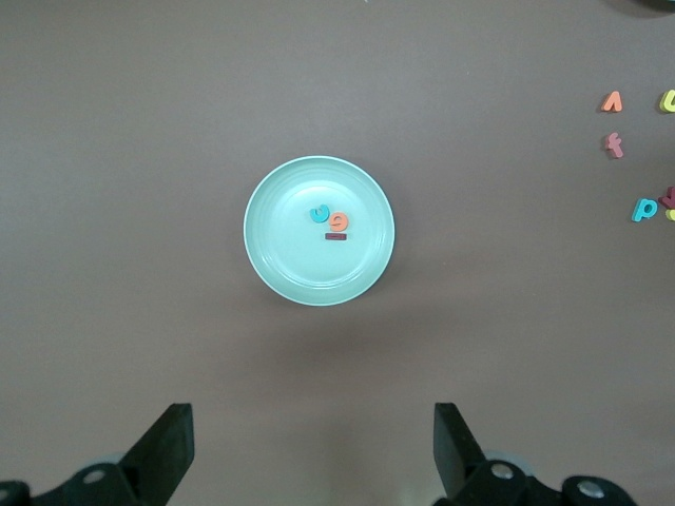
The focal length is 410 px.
Q1. Checking: how far is the point at <333, 59> from the green plate seen at <284, 254>? Answer in inches. Roughly is fine.
A1. 10 inches

Q2. Checking: how far is the point at <230, 85> from the point at <523, 137>? Answer in inches. Roughly is fine.
A2. 15 inches

Q3. Checking: how far is the point at <31, 479> from the point at <640, 91>? Answer in inches. Roughly is fine.
A3. 41 inches

Q4. Checking: how far is the point at <301, 74> from the point at <650, 241>? Answer in inches. Roughly is fine.
A4. 21 inches

Q5. Give me the range from the camera to the green plate seen at <284, 254>. Answer in inches. Roughly is fine.
A5. 22 inches

Q6. Report the depth value at the point at <650, 241>. Answer in inches. Roughly is fine.
A6. 22 inches

Q7. From this vantage point, how far off is the point at <230, 85>? Answer in inches. Roughly is fine.
A7. 21 inches

Q8. the point at <31, 479> or the point at <523, 137> nearer to camera
A8. the point at <523, 137>

